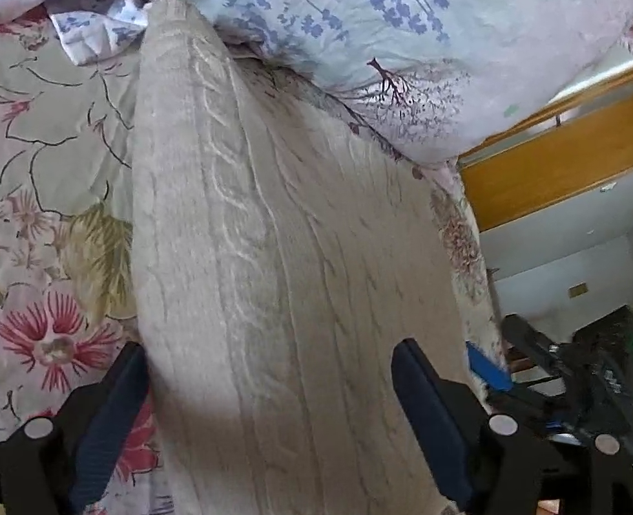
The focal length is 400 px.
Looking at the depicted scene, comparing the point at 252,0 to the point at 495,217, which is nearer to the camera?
the point at 252,0

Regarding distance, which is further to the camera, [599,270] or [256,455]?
[599,270]

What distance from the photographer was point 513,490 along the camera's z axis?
5.8 cm

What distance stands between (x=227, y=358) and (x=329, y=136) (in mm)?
226

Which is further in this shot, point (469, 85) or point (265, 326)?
point (469, 85)

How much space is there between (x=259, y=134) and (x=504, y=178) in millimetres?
1639

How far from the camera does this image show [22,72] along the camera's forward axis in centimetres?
10.4

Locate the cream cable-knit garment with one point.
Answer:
[275,317]

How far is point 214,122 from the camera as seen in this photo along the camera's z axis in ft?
0.408

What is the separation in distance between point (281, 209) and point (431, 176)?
1.284 ft

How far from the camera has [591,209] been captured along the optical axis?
2.869 metres

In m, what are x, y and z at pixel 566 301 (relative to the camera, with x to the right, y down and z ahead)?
(3.101, 0.544, 4.178)

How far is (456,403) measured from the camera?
8.8 centimetres

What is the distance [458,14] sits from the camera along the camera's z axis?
21.4cm

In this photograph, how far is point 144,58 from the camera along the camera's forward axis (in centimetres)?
13.7

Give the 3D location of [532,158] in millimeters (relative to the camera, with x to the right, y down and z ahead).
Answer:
(910, -400, 1445)

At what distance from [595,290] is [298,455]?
5164 millimetres

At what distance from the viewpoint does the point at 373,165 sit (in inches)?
13.19
